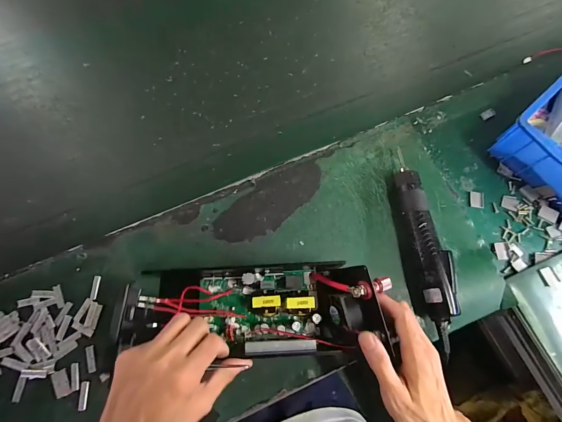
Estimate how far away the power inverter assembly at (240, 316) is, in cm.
35.8
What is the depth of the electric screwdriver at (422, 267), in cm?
40.5
